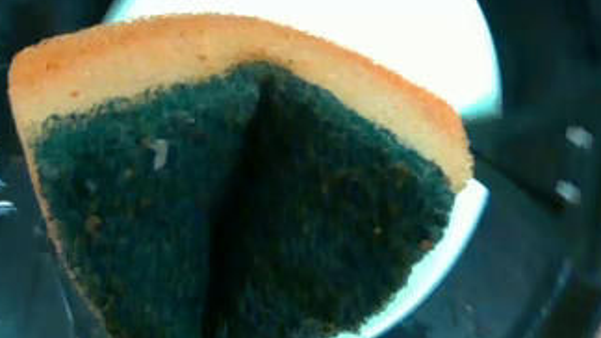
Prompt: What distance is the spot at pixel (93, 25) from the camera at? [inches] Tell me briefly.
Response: The spot at pixel (93, 25) has a depth from the camera of 8.2 in.

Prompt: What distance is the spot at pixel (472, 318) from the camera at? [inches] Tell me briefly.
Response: The spot at pixel (472, 318) has a depth from the camera of 13.2 in.

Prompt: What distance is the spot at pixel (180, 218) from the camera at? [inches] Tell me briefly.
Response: The spot at pixel (180, 218) has a depth from the camera of 2.5 in.

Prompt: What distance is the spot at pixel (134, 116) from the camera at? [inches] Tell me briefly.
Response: The spot at pixel (134, 116) has a depth from the camera of 2.3 in.

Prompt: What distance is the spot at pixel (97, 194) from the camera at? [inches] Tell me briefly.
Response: The spot at pixel (97, 194) has a depth from the camera of 2.3 in.

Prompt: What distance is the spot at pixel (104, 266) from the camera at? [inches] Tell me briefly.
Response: The spot at pixel (104, 266) has a depth from the camera of 2.4 in.

